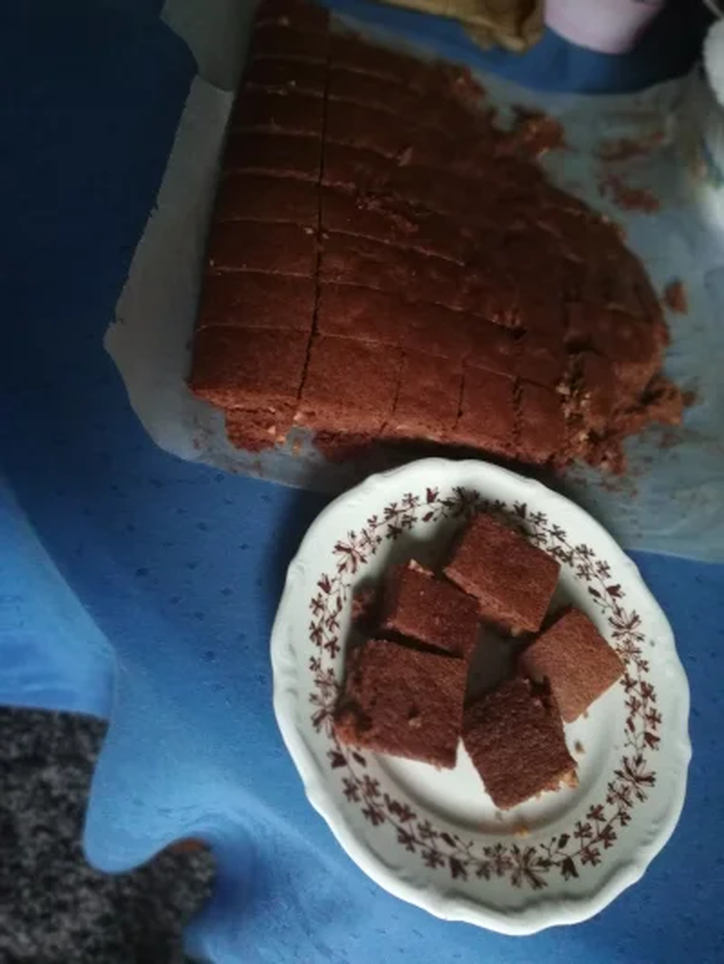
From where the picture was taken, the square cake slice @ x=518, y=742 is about 0.567m away.
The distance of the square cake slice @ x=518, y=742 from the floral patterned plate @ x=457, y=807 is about 0.036m.
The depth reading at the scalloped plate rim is 0.538m.
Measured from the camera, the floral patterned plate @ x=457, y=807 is 0.563m away.
